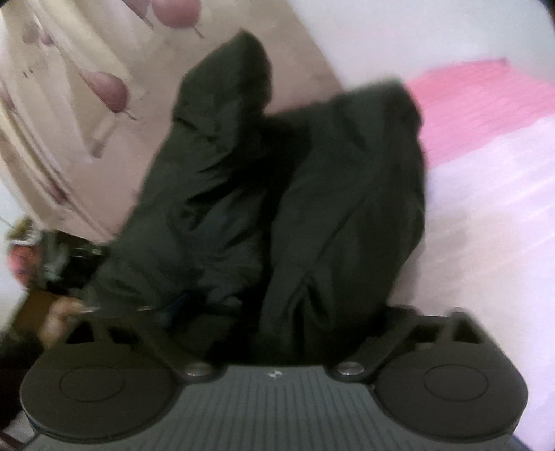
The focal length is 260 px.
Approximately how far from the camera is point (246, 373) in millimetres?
58

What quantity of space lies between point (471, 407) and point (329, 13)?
1.722ft

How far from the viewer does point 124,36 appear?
14.46 inches

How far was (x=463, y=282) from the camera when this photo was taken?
155 mm

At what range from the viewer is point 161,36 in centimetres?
34.8

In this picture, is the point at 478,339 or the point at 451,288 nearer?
the point at 478,339

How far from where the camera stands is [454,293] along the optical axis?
0.156 metres

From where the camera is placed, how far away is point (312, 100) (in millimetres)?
463

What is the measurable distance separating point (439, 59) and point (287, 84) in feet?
1.011

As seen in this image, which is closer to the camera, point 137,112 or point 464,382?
point 464,382

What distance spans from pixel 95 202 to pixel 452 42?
3.520ft

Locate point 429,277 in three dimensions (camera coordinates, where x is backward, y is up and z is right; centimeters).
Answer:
(-17.8, -3.5, 11.6)

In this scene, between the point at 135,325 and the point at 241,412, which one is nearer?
the point at 241,412

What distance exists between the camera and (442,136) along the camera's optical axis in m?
0.257

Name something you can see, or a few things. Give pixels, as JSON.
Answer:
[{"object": "jacket", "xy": [347, 191]}]

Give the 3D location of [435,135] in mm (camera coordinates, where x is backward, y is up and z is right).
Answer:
(-267, 122, 193)

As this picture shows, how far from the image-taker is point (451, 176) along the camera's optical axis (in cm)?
21.7

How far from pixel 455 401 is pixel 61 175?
101.7cm
